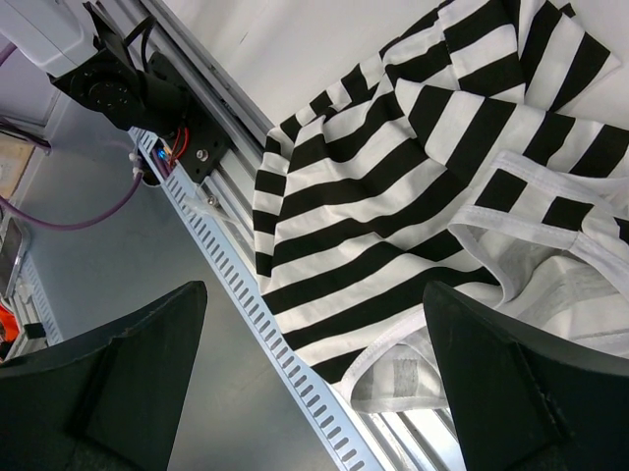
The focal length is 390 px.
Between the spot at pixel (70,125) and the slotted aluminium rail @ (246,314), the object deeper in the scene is the spot at pixel (70,125).
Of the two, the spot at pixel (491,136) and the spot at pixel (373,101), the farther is the spot at pixel (373,101).
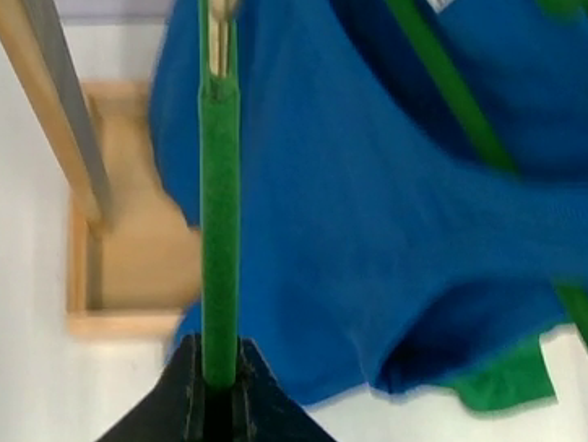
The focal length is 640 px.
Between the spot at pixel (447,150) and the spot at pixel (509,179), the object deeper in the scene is the spot at pixel (447,150).
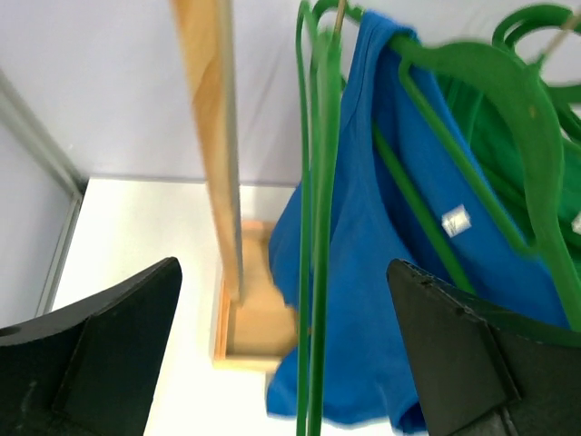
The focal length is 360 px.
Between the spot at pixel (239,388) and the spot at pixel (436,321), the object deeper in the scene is the spot at pixel (239,388).
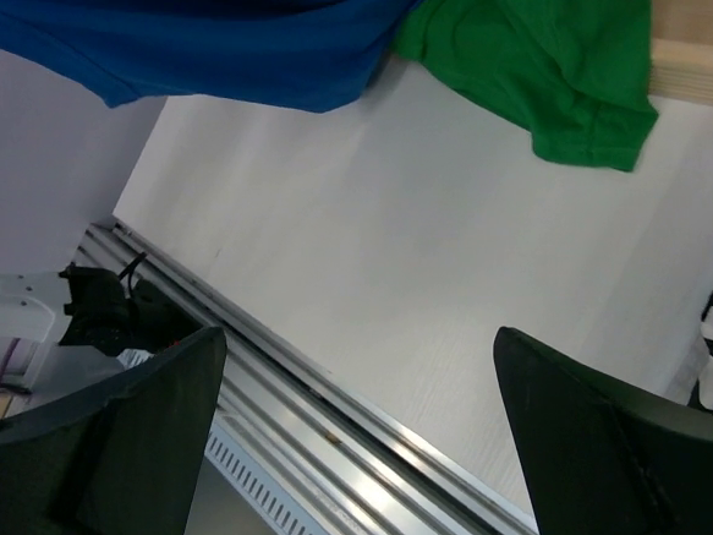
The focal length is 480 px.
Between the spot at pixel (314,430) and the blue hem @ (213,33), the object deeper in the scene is the spot at pixel (314,430).
